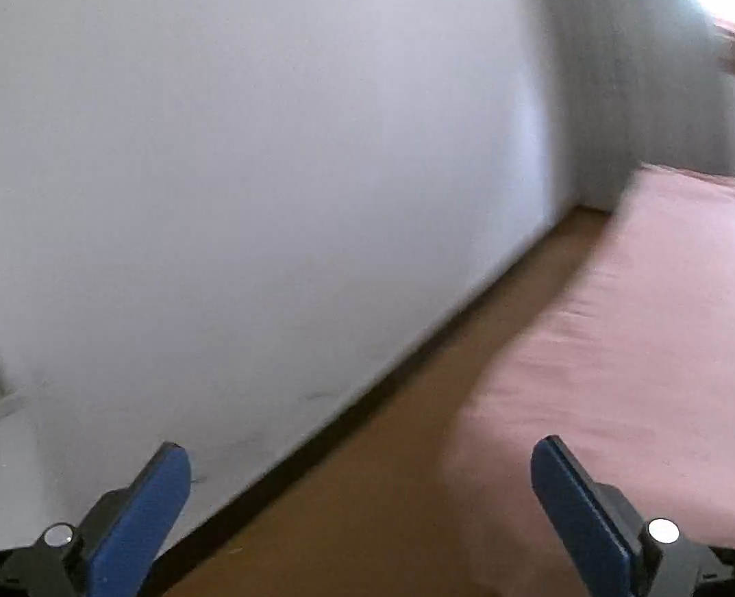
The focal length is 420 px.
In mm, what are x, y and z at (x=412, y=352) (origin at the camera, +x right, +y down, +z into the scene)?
(148, 177, 1365)

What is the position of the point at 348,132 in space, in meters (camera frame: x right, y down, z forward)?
(-0.048, -0.422, 1.011)

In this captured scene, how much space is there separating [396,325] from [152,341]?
2.438 feet

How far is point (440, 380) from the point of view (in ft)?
4.219

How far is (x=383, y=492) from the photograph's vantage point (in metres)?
0.947

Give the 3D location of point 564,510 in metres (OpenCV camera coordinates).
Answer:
(0.048, 0.050, 0.085)

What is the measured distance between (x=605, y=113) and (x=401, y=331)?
1.827m

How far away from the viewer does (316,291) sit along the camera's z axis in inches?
40.73

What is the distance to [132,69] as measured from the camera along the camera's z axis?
596 millimetres

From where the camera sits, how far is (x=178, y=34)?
2.097ft

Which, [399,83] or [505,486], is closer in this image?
[505,486]

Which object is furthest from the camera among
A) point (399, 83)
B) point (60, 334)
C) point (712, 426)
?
point (399, 83)

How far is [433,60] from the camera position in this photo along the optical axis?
1.195 meters

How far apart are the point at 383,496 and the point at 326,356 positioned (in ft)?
1.283

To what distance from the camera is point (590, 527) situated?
0.235ft

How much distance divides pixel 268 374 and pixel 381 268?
0.442m

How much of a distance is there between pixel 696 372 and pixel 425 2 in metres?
1.288

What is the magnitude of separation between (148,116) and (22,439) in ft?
1.941

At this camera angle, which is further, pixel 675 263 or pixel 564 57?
pixel 564 57

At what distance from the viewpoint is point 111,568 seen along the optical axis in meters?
0.058

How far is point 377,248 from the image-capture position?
1168 millimetres

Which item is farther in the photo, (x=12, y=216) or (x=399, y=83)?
(x=399, y=83)

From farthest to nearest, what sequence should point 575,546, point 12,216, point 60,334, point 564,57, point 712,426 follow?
point 564,57 > point 60,334 > point 12,216 > point 712,426 > point 575,546
